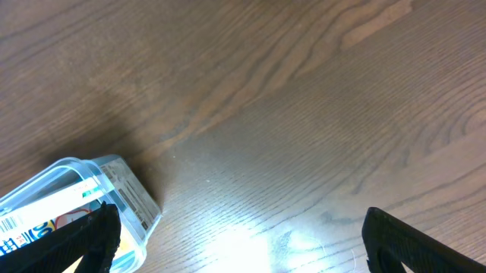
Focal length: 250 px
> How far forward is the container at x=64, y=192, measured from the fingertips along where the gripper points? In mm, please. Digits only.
134
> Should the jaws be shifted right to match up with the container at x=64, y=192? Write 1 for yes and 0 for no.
0
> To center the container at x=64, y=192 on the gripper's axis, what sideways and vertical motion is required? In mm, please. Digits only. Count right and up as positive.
(-185, -90)
